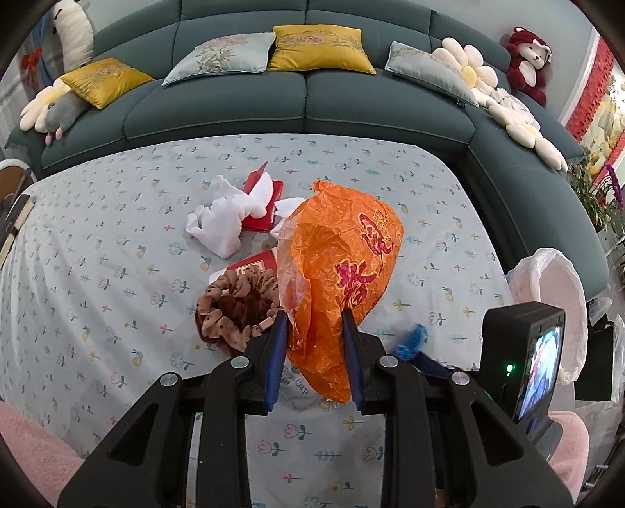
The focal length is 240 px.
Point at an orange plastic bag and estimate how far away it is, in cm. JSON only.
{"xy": [339, 244], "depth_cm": 12.3}
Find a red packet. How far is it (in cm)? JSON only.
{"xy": [265, 223], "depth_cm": 27.7}
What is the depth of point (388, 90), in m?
0.707
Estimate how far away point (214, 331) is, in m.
0.160
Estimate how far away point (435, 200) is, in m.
0.346
